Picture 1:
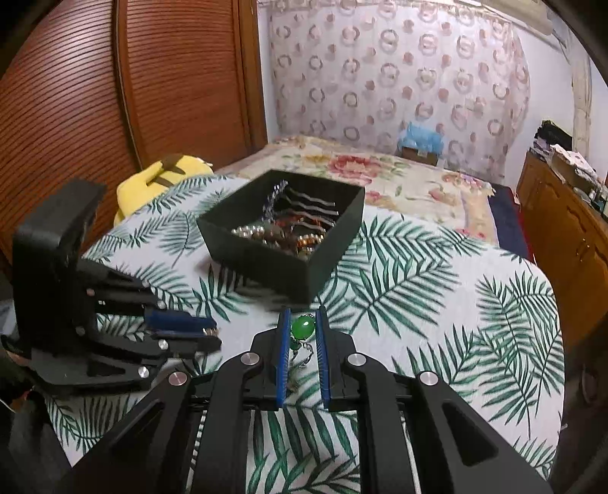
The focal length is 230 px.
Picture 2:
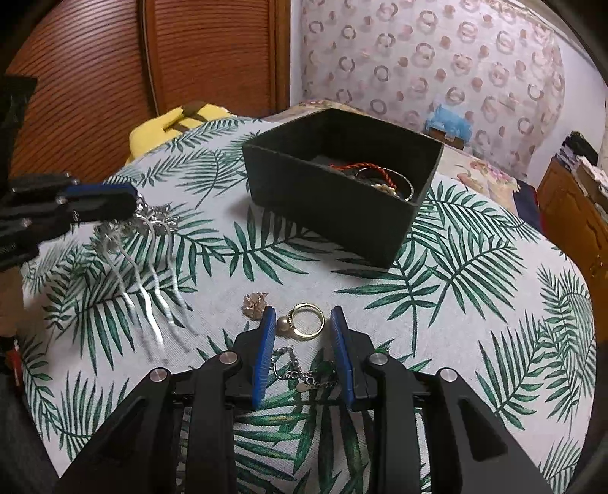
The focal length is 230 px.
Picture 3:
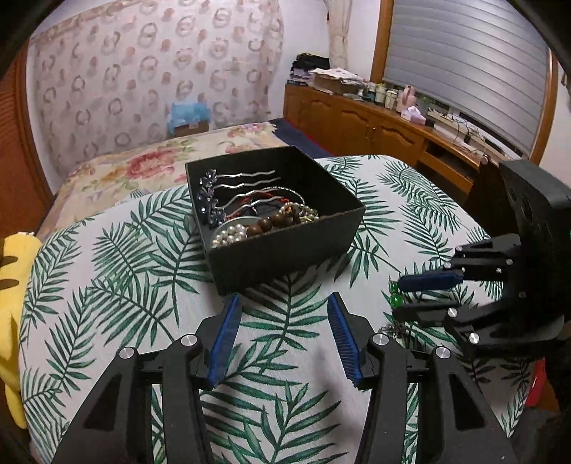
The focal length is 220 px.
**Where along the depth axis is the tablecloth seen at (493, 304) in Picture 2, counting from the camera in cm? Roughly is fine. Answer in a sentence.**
It's roughly 13 centimeters from the lens.

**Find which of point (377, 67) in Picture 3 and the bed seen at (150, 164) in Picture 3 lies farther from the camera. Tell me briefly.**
Farther: point (377, 67) in Picture 3

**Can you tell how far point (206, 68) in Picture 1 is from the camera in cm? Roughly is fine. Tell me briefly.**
Somewhere near 79 centimeters.

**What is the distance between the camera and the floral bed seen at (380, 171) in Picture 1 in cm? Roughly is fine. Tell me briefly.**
Somewhere near 106 centimeters.

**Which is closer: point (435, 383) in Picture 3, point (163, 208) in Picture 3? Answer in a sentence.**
It looks like point (435, 383) in Picture 3 is nearer.

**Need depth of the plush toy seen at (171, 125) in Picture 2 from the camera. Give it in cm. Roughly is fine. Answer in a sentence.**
It's 53 centimeters away.

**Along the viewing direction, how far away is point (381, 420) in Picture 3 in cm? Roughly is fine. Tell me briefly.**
About 4 centimeters from the camera.

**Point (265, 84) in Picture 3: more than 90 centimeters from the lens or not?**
yes

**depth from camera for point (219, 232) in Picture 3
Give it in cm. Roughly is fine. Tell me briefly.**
Roughly 19 centimeters from the viewpoint.

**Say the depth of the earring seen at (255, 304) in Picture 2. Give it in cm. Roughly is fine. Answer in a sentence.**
It's about 13 centimeters away.

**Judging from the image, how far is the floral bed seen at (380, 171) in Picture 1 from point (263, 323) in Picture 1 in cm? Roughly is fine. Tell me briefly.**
Straight line: 108 centimeters.

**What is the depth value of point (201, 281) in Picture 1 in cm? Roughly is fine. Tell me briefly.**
Looks like 23 centimeters.

